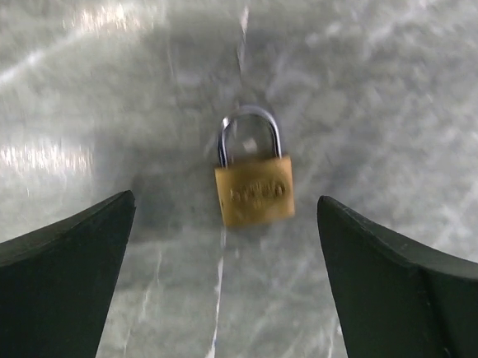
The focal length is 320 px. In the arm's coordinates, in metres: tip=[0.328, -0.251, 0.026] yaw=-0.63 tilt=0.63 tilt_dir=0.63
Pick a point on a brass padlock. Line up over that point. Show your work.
Brass padlock: at (254, 188)
Going straight down, the gripper lands at: (224, 198)
Offset right in the picture: about 0.014 m
Offset up in the picture: about 0.004 m
Picture right, in the arm's axes = (cos(yaw), sin(yaw)) = (cos(-0.63), sin(-0.63)) = (0.808, -0.589)
Picture up, in the arm's axes = (-sin(yaw), cos(yaw)) = (0.589, 0.808)
Move = offset right * picture right + offset up * picture up = 0.014 * (0.808, -0.589) + 0.004 * (0.589, 0.808) = (0.014, -0.005) m
Goal = tip + move = (0.328, -0.251) + (0.014, -0.005) = (0.342, -0.256) m
Distance to move = sqrt(0.014^2 + (-0.005)^2) = 0.015 m
Lined up to begin with (within 0.02 m)? 0.015 < 0.02, so yes
